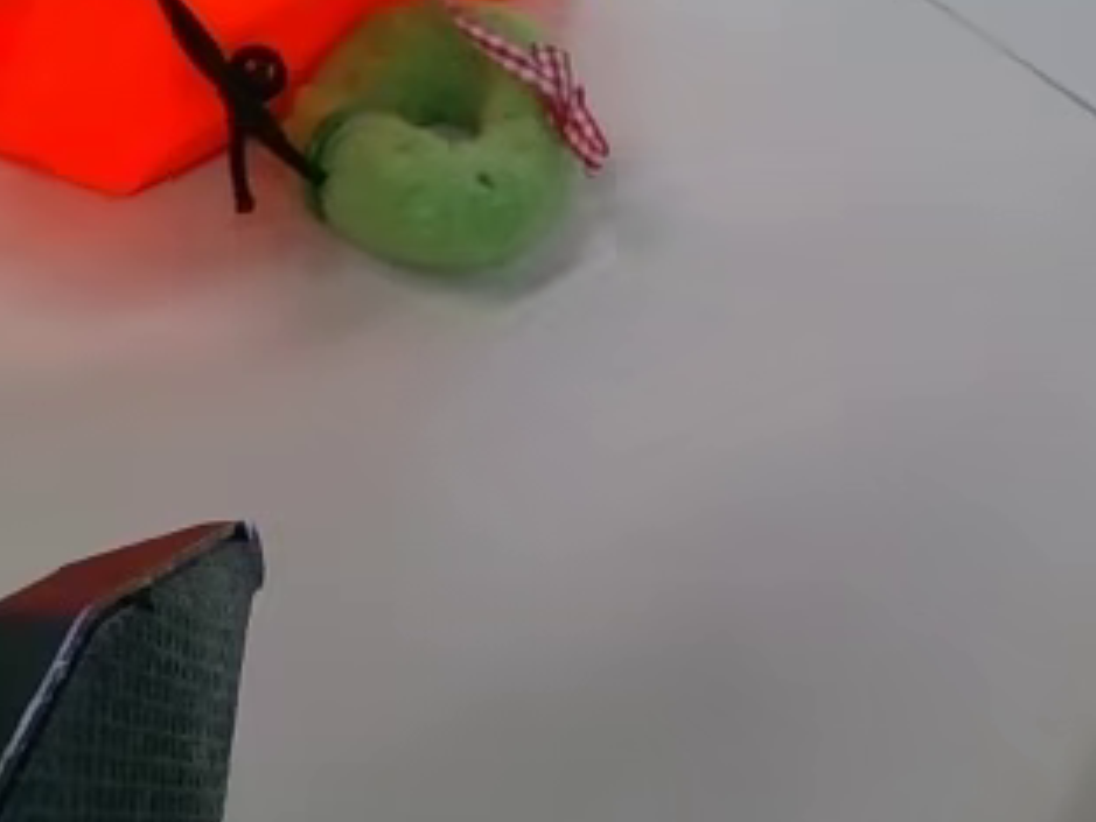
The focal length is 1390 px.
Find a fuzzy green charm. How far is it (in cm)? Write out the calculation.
Position in the image: (446, 159)
Edge pixels: (326, 62), (526, 247)
Span in pixels = sqrt((526 - 326)^2 + (247 - 62)^2) = 272 px
Actual span ≈ 5.3 cm
Distance = focal length * actual span / span in pixels = 1390 * 5.3 / 272 = 27.1 cm
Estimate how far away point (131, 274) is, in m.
0.258
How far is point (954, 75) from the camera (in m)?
0.376
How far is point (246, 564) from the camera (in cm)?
10.3
